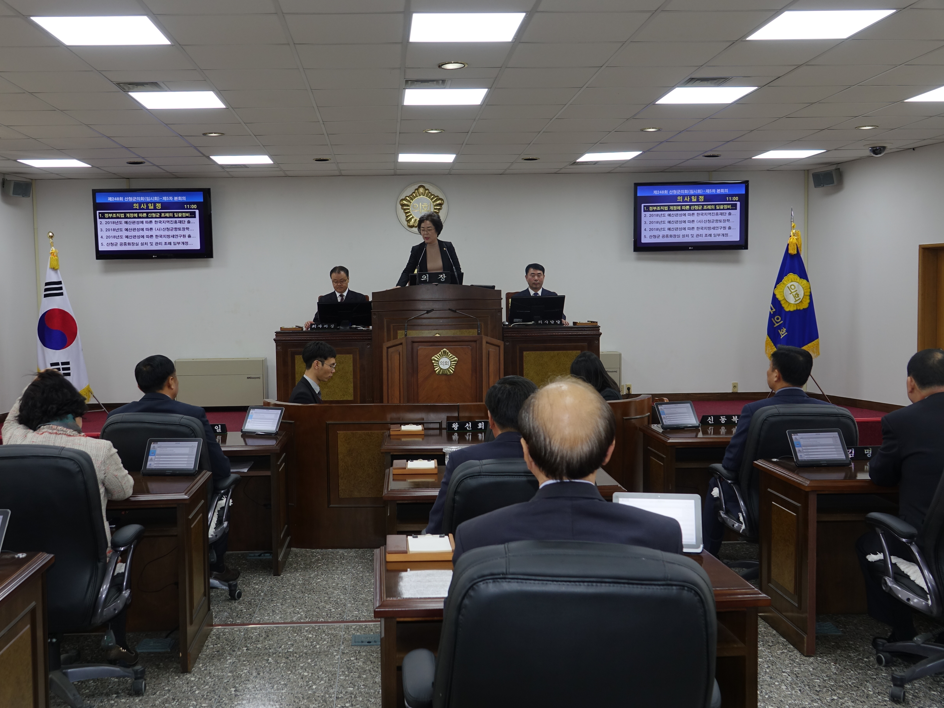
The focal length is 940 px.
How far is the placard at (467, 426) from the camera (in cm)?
571.0
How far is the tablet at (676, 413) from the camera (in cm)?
576.7
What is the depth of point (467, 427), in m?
5.68
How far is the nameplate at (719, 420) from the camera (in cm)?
585.3
